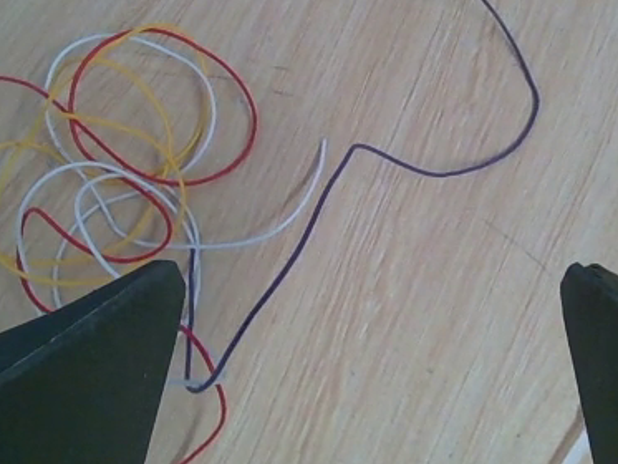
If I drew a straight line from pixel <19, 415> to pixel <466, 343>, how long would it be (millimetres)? 215
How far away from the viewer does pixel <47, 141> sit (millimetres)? 317
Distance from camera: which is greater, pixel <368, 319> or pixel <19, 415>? pixel <368, 319>
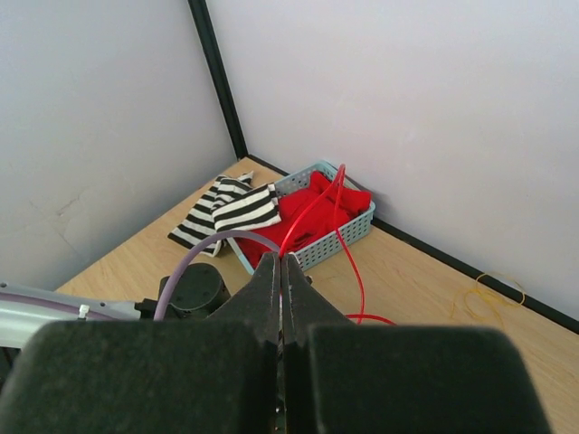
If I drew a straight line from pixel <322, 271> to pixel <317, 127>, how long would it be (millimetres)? 329
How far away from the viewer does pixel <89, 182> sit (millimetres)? 843
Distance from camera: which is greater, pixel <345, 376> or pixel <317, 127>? pixel <317, 127>
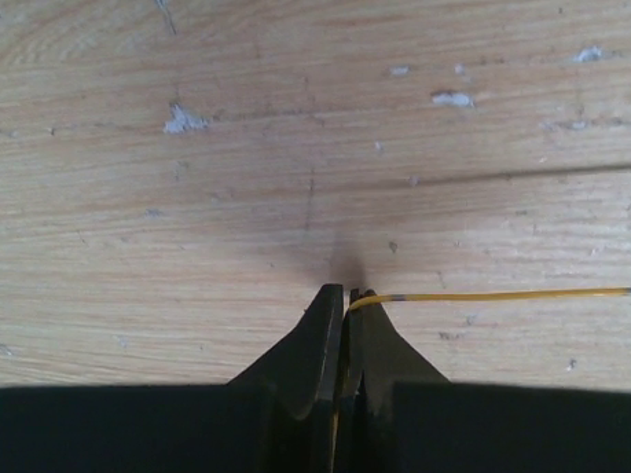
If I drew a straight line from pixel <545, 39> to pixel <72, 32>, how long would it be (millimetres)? 109
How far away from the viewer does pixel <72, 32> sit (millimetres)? 132
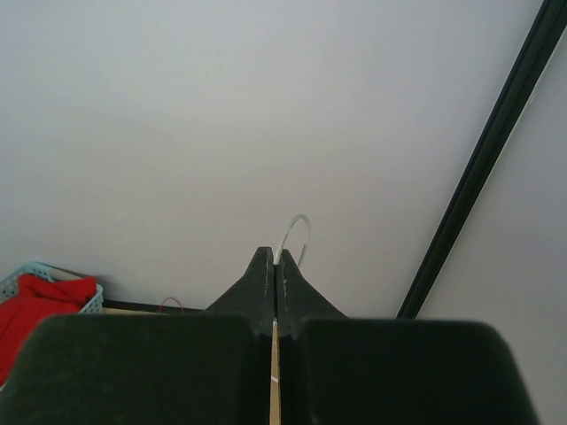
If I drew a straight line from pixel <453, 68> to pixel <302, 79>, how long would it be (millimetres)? 236
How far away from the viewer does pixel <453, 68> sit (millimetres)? 528
